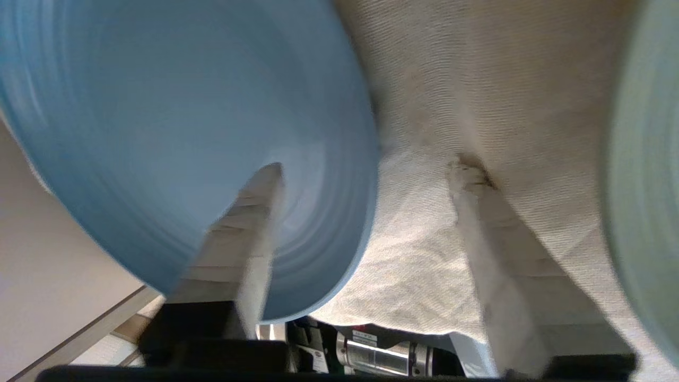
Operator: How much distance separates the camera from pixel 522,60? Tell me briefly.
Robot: Maybe 0.08 metres.
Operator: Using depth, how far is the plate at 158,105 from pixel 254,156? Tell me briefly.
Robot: About 0.06 metres, straight-line.
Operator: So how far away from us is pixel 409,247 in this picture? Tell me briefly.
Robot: 0.15 metres or so.
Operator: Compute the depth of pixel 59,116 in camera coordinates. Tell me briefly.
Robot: Looks like 0.17 metres.
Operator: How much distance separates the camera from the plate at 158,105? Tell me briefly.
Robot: I'd estimate 0.16 metres.
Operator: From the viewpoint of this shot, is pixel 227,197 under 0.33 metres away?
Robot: Yep
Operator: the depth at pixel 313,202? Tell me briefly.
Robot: About 0.14 metres from the camera.
